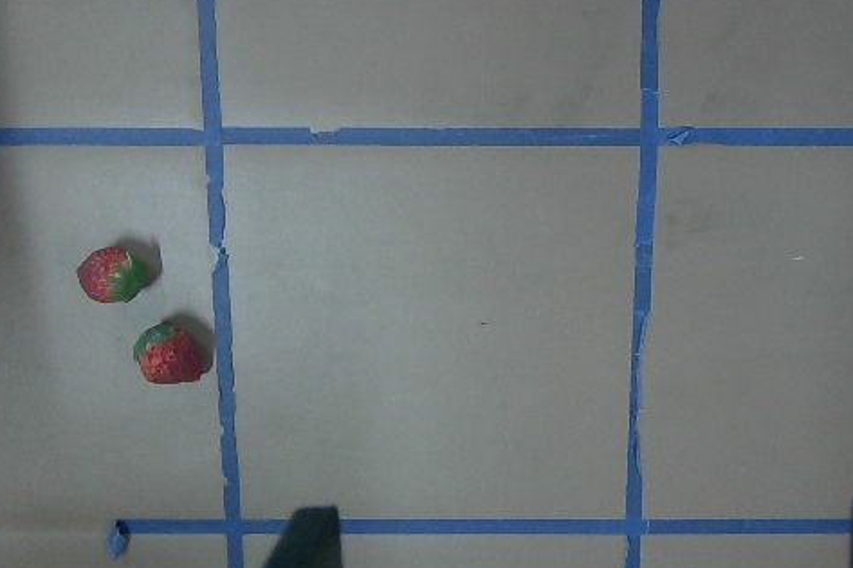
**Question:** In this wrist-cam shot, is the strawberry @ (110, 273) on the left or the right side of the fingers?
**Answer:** left

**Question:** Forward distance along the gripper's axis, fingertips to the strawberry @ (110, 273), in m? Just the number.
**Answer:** 0.292

